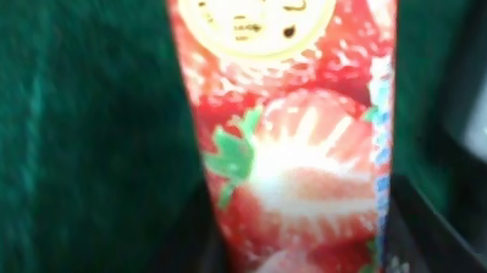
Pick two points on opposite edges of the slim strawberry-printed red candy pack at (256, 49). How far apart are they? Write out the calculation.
Real size ~ 2.4 cm
Edges: (177, 49), (393, 49)
Apparent size = 393 - 177 = 216 px
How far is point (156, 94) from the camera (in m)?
0.25
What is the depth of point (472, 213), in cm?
24.7
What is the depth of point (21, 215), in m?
0.25
